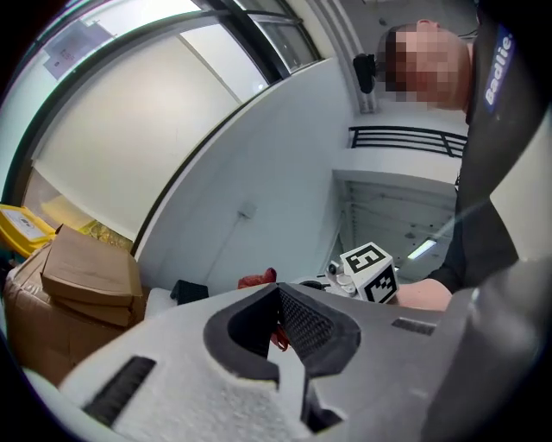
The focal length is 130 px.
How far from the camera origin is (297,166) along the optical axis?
0.965 m

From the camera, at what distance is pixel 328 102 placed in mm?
1185

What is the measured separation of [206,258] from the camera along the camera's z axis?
575 millimetres

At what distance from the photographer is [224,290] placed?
68.3 centimetres

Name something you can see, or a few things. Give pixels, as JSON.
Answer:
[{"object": "cloth", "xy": [256, 279]}]

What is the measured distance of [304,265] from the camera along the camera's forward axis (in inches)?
56.37

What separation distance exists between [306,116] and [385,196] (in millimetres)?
1732

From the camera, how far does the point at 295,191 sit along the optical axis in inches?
39.68

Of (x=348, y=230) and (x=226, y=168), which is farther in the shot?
(x=348, y=230)

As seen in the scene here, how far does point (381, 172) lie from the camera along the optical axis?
1213mm

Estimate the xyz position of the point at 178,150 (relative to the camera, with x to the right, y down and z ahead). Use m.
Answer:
(-0.567, -0.398, 0.598)

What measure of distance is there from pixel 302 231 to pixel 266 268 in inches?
19.69

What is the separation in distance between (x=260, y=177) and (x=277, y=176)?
14.8 cm

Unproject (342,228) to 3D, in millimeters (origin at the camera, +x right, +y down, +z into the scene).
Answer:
(1501, 207, 2779)

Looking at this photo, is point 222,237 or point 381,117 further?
point 381,117

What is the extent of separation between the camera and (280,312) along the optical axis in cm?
9.4

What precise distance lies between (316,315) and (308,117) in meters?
1.320

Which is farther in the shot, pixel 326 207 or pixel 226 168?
pixel 326 207
